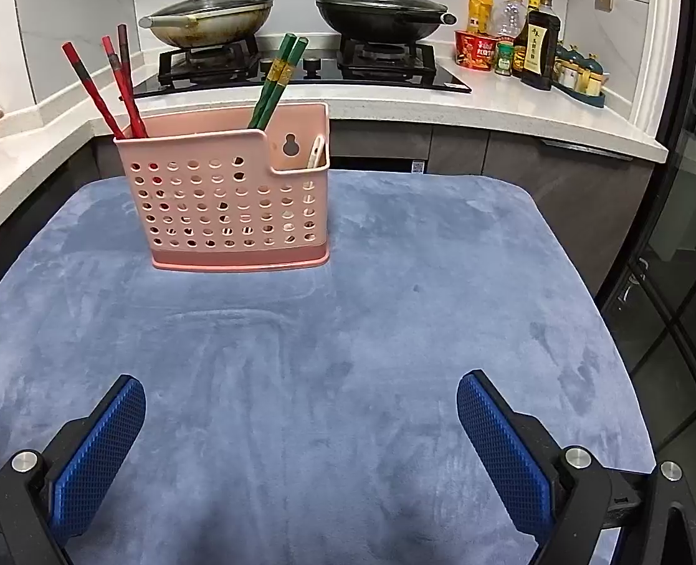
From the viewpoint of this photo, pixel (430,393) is 28.6 cm away.
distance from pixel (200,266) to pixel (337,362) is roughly 17.3 cm
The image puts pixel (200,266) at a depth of 36.8 cm.
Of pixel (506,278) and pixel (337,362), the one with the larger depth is pixel (506,278).
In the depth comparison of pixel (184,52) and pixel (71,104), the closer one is pixel (71,104).
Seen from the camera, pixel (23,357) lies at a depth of 26.9 cm.
